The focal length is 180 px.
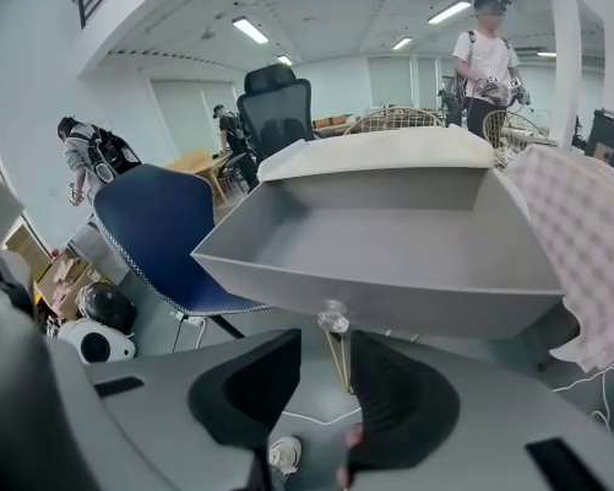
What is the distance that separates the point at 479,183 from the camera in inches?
4.94

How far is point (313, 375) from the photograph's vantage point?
0.655m

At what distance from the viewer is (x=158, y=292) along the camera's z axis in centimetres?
42.1

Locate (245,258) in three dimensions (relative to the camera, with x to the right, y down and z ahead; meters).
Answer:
(-0.064, 0.013, 0.192)

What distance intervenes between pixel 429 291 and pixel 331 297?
2.10 inches

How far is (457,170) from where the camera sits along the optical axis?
0.424ft

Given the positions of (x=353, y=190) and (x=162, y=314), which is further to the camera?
(x=162, y=314)

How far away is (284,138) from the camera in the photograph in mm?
1197

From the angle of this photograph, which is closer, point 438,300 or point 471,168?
point 438,300

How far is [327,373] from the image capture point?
64.5cm

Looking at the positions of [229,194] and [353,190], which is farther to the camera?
[229,194]

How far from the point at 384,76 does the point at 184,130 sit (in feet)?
18.212

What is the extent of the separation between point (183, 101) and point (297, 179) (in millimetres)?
4613

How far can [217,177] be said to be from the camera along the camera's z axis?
10.304ft

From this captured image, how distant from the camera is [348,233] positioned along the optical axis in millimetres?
186

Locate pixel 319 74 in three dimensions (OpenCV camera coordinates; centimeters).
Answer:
(22.3, -499.1, 424.9)

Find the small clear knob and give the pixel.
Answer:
[332, 319]

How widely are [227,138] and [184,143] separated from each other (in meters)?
1.046
